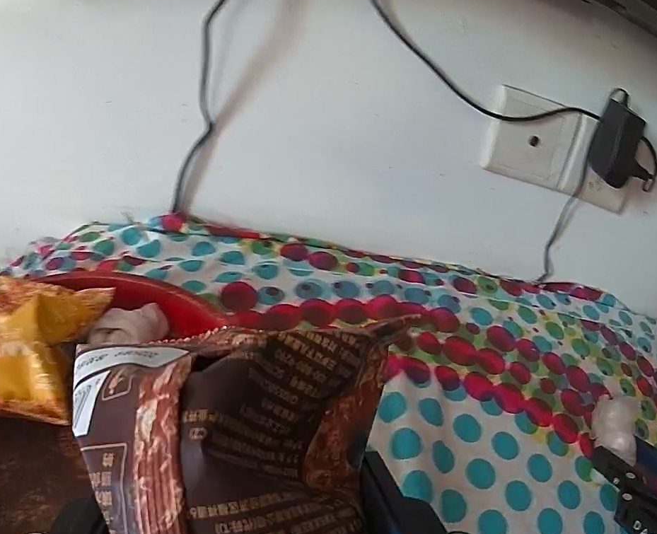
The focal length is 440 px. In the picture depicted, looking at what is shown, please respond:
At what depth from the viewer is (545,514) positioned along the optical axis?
0.249 metres

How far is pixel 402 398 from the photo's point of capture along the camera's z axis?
0.300 metres

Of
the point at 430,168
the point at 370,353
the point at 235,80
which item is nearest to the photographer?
the point at 370,353

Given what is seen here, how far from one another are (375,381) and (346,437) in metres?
0.015

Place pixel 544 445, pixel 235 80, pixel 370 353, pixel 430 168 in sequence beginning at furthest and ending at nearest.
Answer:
pixel 430 168 > pixel 235 80 > pixel 544 445 > pixel 370 353

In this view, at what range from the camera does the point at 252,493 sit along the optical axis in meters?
0.069

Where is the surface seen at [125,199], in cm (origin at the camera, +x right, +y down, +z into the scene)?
(-21.4, -7.9, 42.9)

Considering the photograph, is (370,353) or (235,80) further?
(235,80)

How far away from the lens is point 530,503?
25.5cm

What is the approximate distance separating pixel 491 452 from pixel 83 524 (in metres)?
0.291

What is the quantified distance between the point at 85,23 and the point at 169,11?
8.3 cm

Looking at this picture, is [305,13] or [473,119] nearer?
[305,13]

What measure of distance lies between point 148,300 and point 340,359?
0.869 feet

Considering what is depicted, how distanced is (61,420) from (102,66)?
317 millimetres

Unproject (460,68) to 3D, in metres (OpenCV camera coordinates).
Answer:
(0.119, -0.173, 0.338)

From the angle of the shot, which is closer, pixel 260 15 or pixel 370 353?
pixel 370 353

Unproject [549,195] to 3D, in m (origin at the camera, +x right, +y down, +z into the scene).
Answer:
(0.226, -0.079, 0.399)

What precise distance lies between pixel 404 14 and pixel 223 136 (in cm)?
20.0

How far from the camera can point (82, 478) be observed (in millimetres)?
216

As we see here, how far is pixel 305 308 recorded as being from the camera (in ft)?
1.219

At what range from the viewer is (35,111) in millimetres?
360

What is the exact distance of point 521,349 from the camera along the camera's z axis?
0.377 metres

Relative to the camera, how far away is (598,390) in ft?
1.155
